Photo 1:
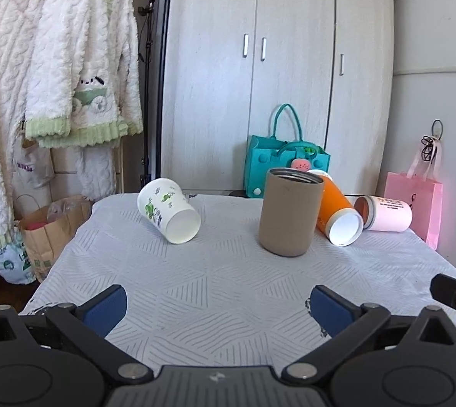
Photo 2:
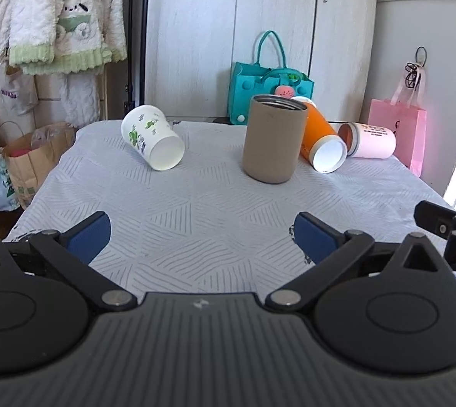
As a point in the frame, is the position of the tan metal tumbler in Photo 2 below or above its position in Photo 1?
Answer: above
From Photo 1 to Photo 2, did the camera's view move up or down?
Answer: down
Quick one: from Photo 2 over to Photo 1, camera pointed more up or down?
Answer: up
